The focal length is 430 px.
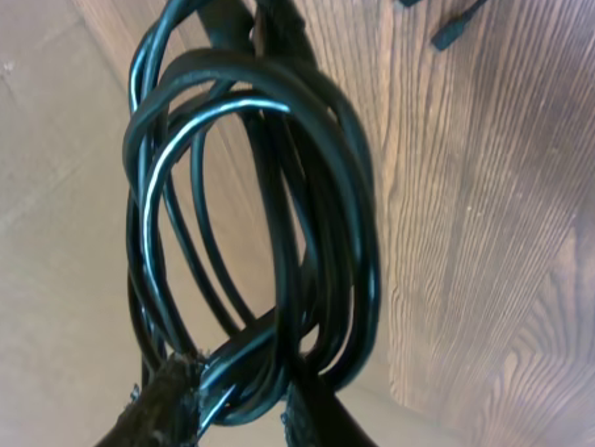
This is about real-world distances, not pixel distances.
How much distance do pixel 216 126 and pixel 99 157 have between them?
18.6cm

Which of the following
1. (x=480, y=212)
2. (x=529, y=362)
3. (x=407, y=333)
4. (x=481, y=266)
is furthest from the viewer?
(x=407, y=333)

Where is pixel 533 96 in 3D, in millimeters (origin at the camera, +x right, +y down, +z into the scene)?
(162, -88, 313)

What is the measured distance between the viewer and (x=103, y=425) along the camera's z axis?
0.750m

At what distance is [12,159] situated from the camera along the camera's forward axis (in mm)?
469

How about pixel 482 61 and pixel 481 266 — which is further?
pixel 481 266

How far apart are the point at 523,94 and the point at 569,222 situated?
131mm

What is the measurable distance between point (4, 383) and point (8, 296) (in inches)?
5.22

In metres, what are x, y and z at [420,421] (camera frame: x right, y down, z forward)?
(0.267, 0.433, 0.971)

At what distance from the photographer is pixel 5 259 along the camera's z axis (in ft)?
1.633

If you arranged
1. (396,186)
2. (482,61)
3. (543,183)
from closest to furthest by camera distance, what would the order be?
(482,61) < (543,183) < (396,186)

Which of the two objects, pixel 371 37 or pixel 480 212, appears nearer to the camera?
pixel 371 37

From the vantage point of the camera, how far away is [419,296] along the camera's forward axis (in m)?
0.589

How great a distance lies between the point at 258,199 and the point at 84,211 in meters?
0.249

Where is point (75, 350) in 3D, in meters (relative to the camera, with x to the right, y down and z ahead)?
(-0.351, 0.201, 0.640)

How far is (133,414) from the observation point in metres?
0.063

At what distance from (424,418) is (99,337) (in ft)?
2.335

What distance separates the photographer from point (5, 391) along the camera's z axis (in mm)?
550

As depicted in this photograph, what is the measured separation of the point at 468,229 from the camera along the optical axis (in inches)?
17.57

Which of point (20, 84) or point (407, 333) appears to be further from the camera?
point (407, 333)

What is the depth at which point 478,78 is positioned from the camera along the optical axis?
321 millimetres

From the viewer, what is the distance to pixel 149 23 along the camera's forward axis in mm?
437

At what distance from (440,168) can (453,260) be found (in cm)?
13.9
